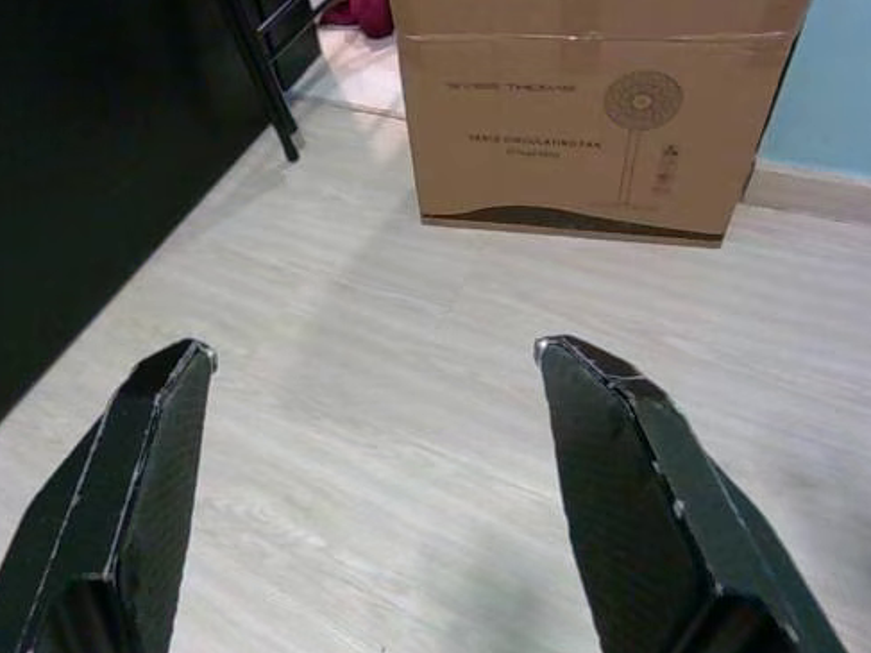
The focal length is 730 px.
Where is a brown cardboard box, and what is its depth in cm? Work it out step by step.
Position in the image: (596, 27)
Endpoints: (404, 83), (787, 49)
Apparent size = sqrt((787 - 404)^2 + (83 - 49)^2) = 385 px
Physical size: about 40.1 cm
Depth = focal length * physical size / apparent size = 730 * 40.1 / 385 = 76.0 cm
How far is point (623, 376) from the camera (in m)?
0.09
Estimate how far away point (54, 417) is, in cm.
100.0
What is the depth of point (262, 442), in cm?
91.3
